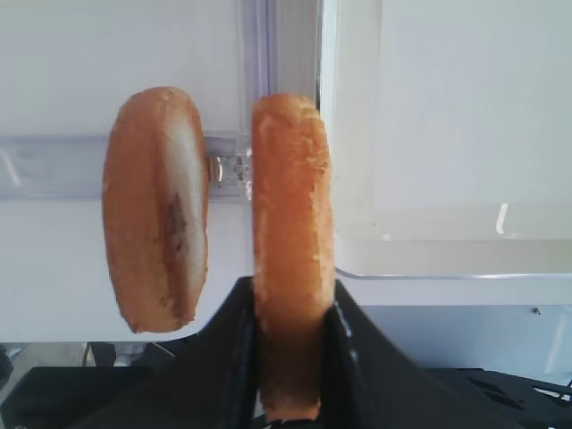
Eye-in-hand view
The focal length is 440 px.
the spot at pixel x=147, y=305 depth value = 14.3 centimeters
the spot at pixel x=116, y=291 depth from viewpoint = 14.1 centimeters
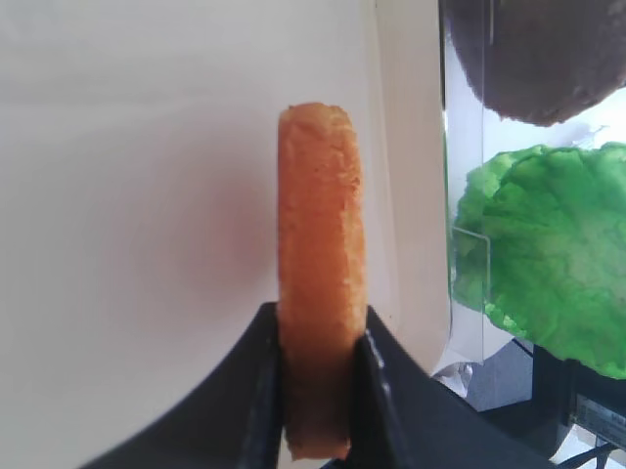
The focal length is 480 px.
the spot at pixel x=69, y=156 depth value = 13.6 centimeters
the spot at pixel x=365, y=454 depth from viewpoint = 9.1 centimeters
